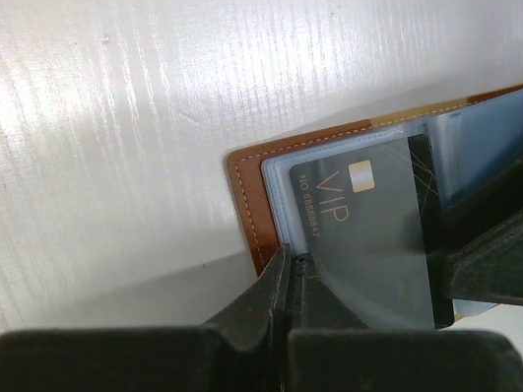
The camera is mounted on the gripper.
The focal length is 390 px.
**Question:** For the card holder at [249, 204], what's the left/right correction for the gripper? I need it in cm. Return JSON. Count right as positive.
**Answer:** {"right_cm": -1.8}

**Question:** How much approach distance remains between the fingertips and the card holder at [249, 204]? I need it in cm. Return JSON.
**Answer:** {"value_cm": 1.3}

